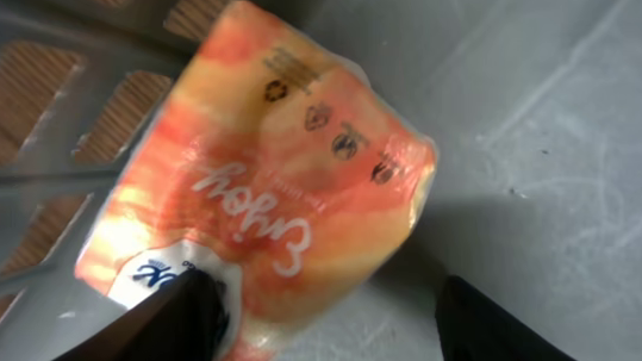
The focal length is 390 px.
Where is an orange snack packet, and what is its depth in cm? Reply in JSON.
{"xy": [268, 195], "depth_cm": 7.9}
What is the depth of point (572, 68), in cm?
8.7
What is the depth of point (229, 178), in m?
0.080
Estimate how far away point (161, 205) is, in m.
0.083
